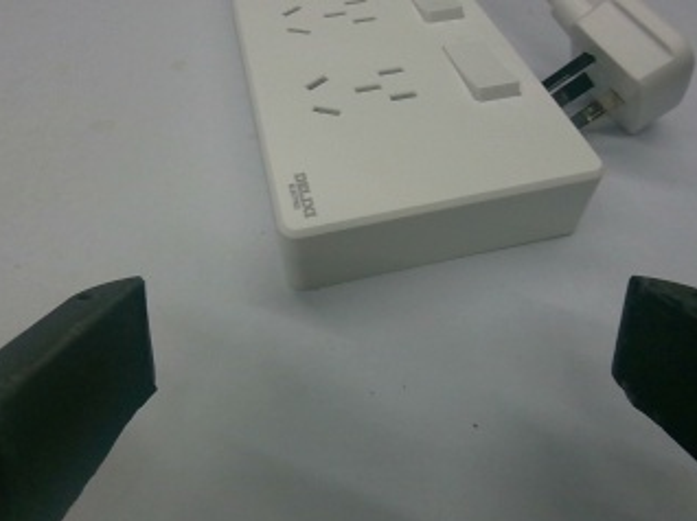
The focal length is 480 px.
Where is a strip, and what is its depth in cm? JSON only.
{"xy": [400, 121], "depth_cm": 13.4}
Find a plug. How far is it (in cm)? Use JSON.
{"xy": [627, 53], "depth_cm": 14.1}
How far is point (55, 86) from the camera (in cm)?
19.0
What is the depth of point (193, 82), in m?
0.189
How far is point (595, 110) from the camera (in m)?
0.160
